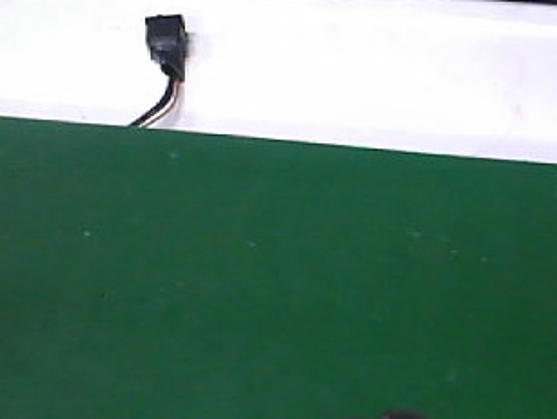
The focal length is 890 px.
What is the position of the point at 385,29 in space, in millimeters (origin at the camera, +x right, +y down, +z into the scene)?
(60, -100, 499)

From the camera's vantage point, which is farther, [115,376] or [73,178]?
[73,178]

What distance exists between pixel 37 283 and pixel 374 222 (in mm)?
127

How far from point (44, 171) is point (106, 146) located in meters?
0.026

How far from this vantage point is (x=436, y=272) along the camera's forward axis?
0.322 m

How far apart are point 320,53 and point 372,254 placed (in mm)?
194

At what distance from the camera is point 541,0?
501 millimetres

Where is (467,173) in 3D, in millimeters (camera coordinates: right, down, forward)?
(74, -14, 346)

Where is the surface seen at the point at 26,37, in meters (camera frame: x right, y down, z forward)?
(-0.140, -0.096, 0.528)

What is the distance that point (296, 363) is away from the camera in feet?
1.011

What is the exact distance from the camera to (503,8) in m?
0.498

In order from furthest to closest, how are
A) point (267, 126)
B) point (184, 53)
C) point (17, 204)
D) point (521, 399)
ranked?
point (184, 53) > point (267, 126) > point (17, 204) > point (521, 399)

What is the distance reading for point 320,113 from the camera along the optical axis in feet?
1.534

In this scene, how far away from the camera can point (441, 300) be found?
0.315m

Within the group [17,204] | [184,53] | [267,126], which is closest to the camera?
[17,204]

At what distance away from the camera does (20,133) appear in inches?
15.18

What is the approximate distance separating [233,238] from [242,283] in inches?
0.82

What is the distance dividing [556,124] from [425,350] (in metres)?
0.189

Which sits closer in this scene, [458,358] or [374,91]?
[458,358]

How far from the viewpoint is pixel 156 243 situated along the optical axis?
1.133ft

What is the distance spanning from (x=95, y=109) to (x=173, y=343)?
204 millimetres

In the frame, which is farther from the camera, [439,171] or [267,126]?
[267,126]

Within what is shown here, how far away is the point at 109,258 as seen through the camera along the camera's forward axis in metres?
0.344
